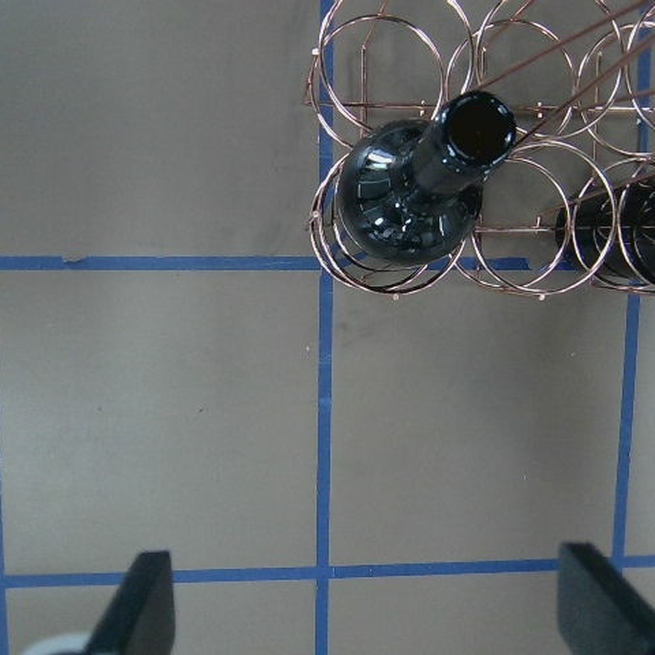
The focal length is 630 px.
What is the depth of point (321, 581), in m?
0.488
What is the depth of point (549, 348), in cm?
48.1
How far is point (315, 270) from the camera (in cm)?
46.3
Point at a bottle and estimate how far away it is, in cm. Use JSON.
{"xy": [410, 180], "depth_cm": 26.9}
